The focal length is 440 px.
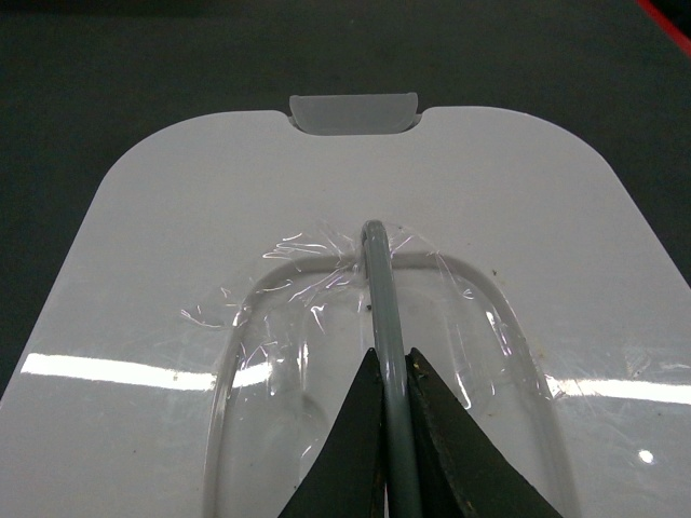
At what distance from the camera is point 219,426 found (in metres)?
0.118

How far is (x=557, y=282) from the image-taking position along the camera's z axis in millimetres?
144

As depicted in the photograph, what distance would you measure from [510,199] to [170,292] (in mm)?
128

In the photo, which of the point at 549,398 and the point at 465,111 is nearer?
the point at 549,398

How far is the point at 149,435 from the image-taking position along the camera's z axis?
11.4 cm

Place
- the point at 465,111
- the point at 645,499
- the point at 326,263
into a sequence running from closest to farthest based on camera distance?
the point at 645,499, the point at 326,263, the point at 465,111

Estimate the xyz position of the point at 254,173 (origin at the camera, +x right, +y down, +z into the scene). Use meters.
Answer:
(-0.040, -0.039, 0.176)

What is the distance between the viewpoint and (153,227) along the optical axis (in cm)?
15.9

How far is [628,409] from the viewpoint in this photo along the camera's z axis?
117 millimetres

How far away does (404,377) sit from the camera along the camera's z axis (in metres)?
0.087

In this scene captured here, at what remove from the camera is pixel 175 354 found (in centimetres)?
12.8

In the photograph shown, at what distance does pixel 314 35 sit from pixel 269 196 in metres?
0.550

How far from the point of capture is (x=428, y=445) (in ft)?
0.234

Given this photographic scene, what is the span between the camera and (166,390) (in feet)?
0.398

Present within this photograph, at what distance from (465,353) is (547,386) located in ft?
0.080

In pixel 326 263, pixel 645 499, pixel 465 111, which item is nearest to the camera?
pixel 645 499

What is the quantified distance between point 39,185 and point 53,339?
36.5 centimetres

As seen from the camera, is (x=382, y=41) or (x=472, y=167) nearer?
(x=472, y=167)

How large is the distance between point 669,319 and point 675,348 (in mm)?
11

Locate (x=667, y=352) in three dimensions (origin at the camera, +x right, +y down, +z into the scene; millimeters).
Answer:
(94, 25, 128)

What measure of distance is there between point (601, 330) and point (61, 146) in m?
0.531

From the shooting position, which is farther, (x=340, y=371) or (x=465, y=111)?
(x=465, y=111)

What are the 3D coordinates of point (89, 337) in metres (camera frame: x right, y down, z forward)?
(-0.080, 0.021, 0.132)
